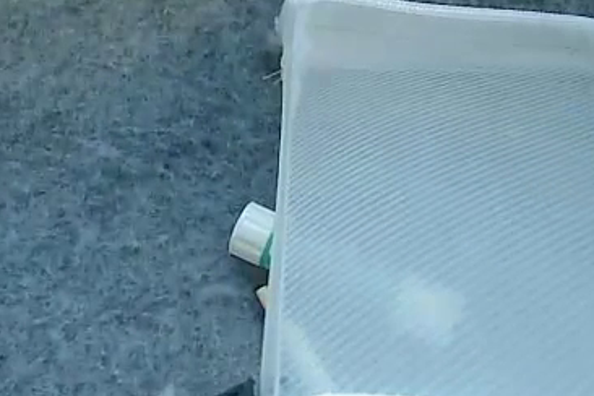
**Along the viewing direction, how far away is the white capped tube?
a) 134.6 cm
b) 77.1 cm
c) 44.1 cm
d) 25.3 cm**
d

